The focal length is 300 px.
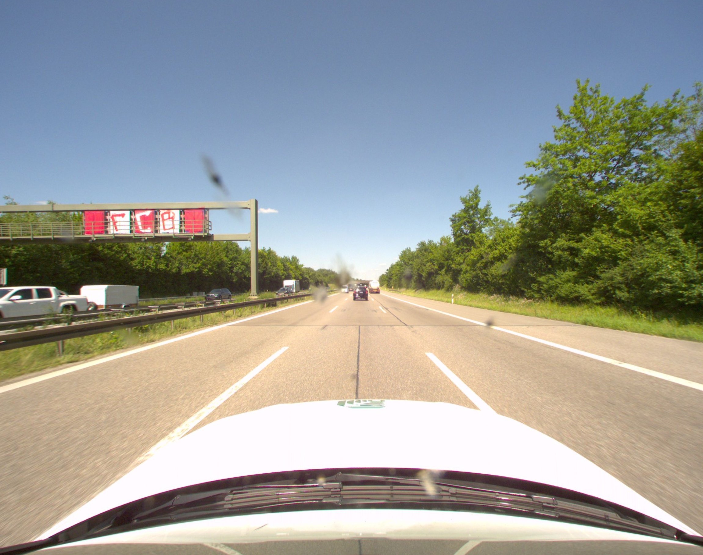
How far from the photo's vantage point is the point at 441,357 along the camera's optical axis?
6.18 metres

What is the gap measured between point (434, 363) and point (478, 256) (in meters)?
32.3

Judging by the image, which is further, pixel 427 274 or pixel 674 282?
pixel 427 274

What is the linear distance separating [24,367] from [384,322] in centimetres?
1012

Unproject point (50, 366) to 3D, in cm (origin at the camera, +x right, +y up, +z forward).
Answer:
(-594, -174, 590)

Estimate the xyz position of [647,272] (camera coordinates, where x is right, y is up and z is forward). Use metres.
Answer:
(13.68, 0.23, 13.43)

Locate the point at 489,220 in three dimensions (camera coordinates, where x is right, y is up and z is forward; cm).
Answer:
(1968, 797, 4218)

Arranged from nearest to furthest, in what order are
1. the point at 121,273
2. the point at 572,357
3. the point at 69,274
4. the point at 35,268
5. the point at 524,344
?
the point at 572,357 < the point at 524,344 < the point at 35,268 < the point at 69,274 < the point at 121,273

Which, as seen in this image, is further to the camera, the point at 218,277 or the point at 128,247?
the point at 218,277

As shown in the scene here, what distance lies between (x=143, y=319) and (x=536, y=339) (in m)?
11.6

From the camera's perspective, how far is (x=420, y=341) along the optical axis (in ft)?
25.8

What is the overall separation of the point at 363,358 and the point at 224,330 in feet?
20.5

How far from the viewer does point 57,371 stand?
546 cm

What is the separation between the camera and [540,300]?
2132 cm

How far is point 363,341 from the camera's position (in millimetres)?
8102

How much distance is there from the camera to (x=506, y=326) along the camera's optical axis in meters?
11.1

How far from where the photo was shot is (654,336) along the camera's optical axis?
28.6 ft

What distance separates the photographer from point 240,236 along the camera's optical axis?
2283 centimetres

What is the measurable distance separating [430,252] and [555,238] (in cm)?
3737

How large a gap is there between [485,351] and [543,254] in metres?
21.3

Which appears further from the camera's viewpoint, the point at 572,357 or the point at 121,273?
the point at 121,273

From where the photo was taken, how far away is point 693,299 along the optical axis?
36.8 ft

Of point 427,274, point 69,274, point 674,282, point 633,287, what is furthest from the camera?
point 427,274
